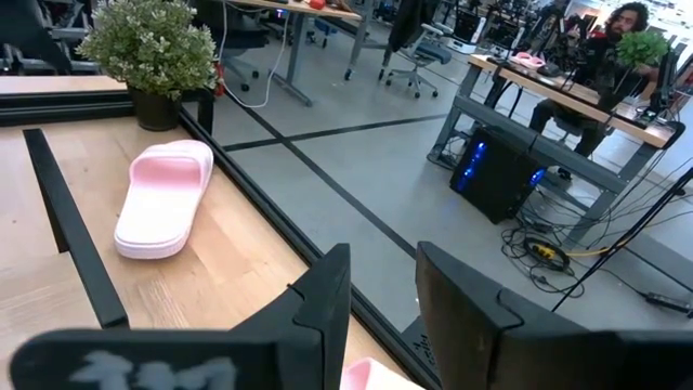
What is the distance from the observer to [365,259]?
5.690ft

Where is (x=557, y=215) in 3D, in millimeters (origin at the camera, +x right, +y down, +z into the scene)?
(1510, 129, 2508)

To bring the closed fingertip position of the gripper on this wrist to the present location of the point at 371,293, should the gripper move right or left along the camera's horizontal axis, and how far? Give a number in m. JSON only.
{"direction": "right", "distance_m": 0.099}

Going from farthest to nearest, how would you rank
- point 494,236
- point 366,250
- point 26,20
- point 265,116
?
point 265,116
point 494,236
point 366,250
point 26,20

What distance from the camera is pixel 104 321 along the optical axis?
16.8cm

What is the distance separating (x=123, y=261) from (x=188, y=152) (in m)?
0.18

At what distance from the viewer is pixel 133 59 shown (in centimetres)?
50.8

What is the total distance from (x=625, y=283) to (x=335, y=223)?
188.3cm

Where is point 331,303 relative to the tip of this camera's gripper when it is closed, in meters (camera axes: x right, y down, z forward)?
(-0.014, 0.002, -0.042)

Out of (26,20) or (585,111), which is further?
(585,111)

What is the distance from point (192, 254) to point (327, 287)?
16.16 inches

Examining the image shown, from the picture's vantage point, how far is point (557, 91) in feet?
6.54

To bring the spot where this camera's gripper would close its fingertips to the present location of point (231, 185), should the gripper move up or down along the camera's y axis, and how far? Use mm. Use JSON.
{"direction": "up", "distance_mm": 36}

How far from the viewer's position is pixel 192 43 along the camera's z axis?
1.808 ft

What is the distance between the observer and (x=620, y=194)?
2.10 m

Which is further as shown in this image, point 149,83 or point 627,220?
point 627,220

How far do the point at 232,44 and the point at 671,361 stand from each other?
3.01 metres

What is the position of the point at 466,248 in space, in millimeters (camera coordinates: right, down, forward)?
(690, 299, 2034)

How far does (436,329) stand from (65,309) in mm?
399

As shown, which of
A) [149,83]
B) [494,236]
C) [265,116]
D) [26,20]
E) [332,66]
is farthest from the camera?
[332,66]

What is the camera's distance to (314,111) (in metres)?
2.97

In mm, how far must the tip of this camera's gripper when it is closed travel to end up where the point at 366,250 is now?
1701

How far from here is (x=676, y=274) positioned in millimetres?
2316

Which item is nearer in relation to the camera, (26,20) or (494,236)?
(26,20)

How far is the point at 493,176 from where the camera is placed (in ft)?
7.62

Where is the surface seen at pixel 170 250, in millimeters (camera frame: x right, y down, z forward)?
(-207, 63, 409)
